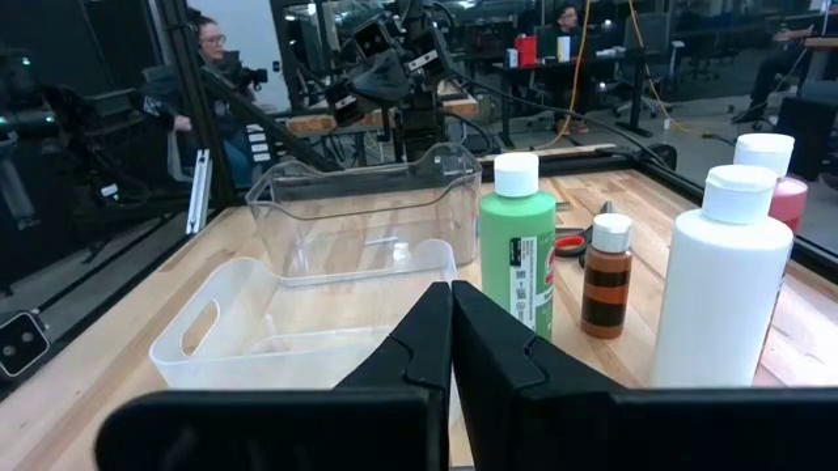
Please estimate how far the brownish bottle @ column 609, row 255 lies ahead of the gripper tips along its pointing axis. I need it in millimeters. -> 197 mm
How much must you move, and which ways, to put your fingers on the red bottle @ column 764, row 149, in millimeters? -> 192 mm right, 15 mm up, 153 mm forward
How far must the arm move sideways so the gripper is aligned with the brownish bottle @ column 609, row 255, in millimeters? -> 133 mm right
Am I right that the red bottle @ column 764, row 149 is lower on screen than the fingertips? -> No
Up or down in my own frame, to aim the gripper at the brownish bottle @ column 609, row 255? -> Down
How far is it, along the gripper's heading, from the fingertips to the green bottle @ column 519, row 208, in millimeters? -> 149 mm
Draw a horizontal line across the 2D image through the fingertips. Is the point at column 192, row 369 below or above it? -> Below
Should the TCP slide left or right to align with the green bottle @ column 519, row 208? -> Right
